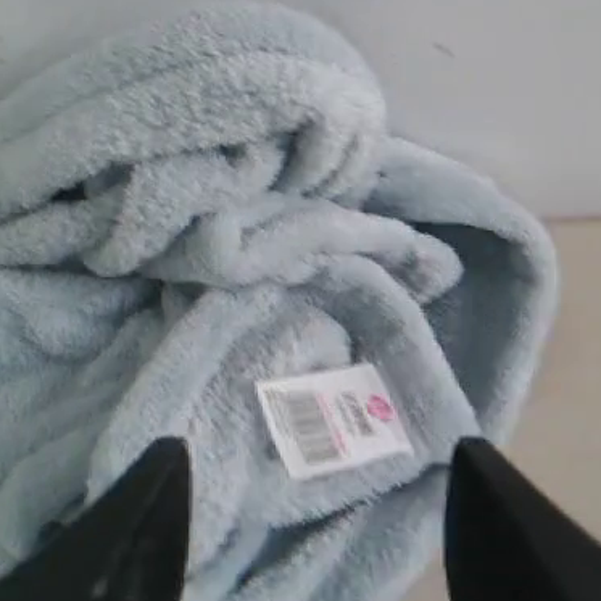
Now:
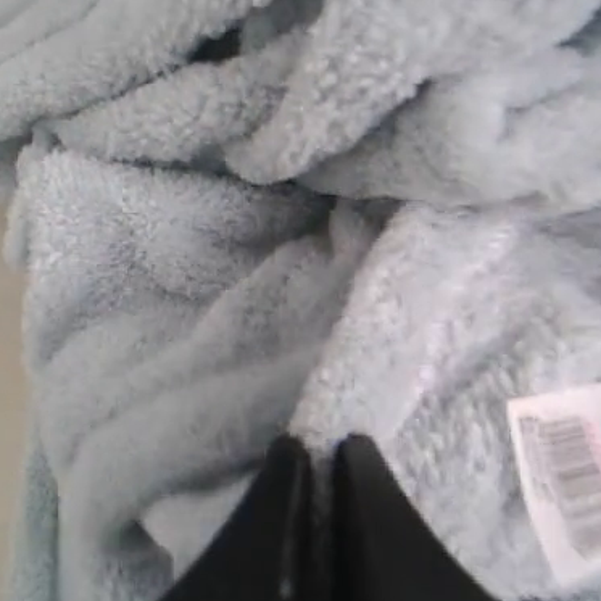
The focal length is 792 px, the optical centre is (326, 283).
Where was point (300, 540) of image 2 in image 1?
on the gripper
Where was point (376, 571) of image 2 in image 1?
on the gripper
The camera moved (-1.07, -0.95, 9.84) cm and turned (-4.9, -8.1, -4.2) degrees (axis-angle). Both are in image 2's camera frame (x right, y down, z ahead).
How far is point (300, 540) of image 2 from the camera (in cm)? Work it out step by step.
Same point in image 1: it moves with the camera, so can't triangulate
Depth ≈ 9.1 cm
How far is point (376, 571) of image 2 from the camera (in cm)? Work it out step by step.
Same point in image 1: it moves with the camera, so can't triangulate
Depth ≈ 8.0 cm
